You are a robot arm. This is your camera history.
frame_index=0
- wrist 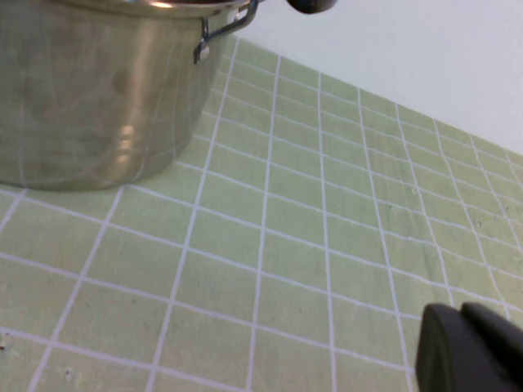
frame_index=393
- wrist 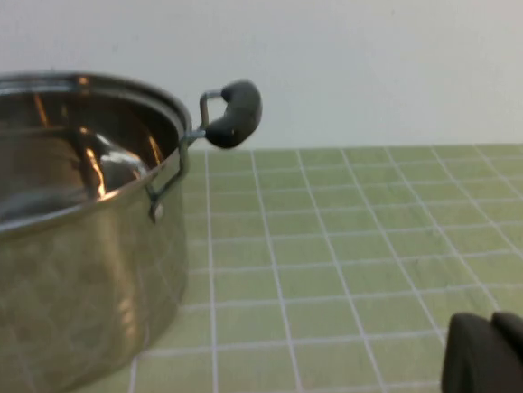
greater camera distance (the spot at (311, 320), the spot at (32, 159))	spot at (32, 159)
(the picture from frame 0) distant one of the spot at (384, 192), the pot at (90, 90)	spot at (384, 192)
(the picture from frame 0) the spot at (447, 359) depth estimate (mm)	90
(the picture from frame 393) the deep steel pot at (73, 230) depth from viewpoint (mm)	256
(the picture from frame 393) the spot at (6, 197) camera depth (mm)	435
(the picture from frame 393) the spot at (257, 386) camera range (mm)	315
